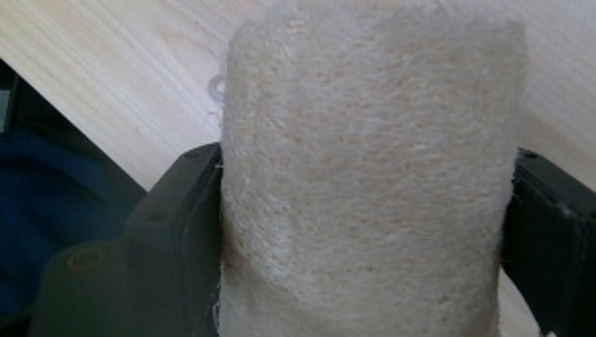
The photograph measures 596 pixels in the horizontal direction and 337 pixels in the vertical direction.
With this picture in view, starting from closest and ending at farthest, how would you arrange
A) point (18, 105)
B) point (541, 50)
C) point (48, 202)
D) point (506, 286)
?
point (541, 50) → point (506, 286) → point (48, 202) → point (18, 105)

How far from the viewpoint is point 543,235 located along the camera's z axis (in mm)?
75

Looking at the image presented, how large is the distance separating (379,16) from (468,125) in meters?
0.022

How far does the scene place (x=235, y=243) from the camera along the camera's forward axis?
82 millimetres

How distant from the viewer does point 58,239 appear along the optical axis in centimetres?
29.0

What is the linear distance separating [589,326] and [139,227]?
76 mm

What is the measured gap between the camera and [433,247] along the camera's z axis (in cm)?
7.1

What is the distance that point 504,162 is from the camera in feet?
0.231

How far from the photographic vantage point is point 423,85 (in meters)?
0.063

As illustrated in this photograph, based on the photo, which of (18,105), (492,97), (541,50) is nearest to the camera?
(492,97)

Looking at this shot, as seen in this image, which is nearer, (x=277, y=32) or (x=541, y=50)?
(x=277, y=32)

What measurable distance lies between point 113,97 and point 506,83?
0.605 feet

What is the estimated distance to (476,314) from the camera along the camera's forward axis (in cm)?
7.6

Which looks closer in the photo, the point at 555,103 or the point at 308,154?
the point at 308,154

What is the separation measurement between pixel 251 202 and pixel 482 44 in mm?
46

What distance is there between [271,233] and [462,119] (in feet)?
0.121

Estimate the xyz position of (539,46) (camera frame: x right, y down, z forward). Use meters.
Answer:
(0.077, -0.039, 0.131)

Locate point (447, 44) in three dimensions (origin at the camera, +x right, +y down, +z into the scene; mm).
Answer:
(22, -19, 62)

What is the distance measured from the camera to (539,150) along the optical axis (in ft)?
0.459

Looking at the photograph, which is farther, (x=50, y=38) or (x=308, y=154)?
(x=50, y=38)

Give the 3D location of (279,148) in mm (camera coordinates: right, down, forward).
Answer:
(-3, -3, 71)

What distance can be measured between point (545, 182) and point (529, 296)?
0.072 ft

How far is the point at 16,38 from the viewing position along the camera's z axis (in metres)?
0.217
